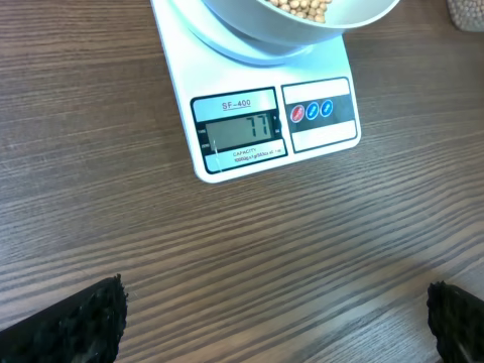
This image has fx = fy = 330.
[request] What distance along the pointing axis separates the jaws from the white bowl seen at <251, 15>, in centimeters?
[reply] Roughly 13.6 centimeters ahead of the tips.
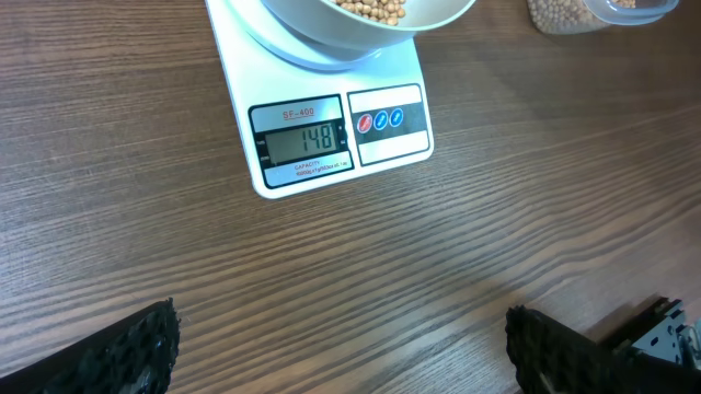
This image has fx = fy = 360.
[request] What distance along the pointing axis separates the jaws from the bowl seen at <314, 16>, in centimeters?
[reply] Roughly 13.6 centimeters ahead of the tips.
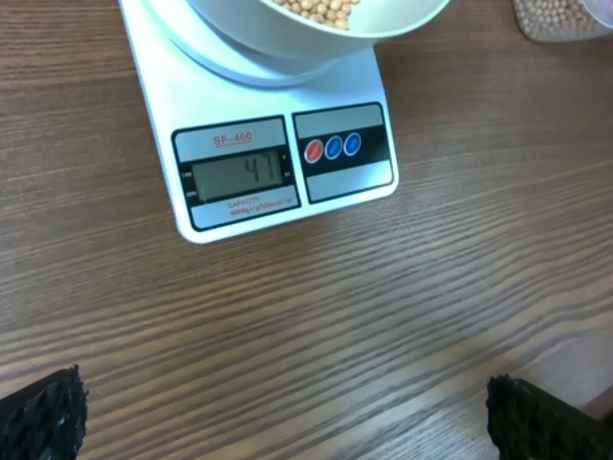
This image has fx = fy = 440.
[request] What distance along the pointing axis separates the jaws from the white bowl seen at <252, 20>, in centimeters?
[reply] Roughly 13.6 centimeters ahead of the tips.
